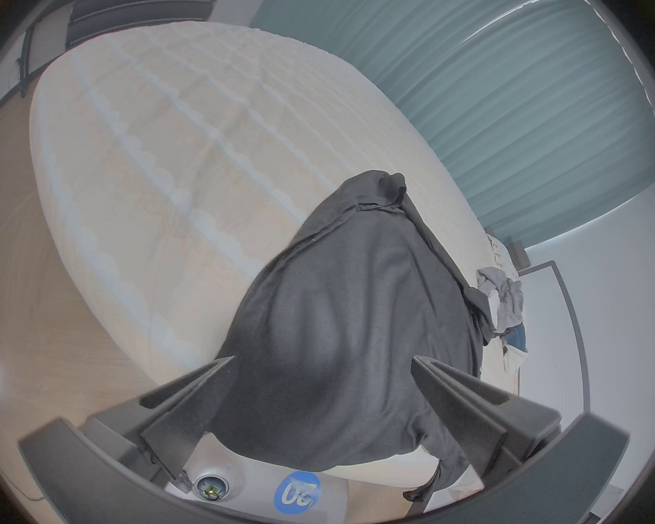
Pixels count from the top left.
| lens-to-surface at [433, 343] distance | 243 mm |
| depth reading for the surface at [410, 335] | 217 mm |
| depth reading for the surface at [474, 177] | 1202 mm |
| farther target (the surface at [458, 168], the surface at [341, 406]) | the surface at [458, 168] |
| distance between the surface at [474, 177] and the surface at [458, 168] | 151 mm |
